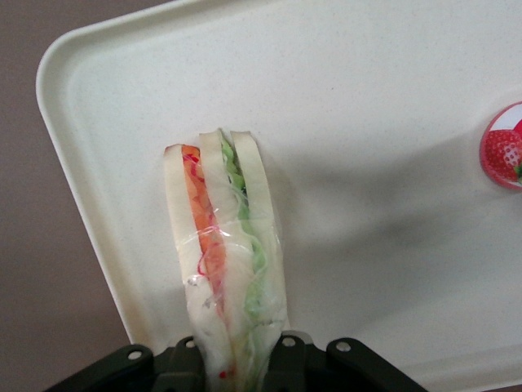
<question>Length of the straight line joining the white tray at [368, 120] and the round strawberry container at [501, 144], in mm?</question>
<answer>around 68 mm</answer>
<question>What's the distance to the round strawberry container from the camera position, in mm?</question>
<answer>around 164 mm</answer>
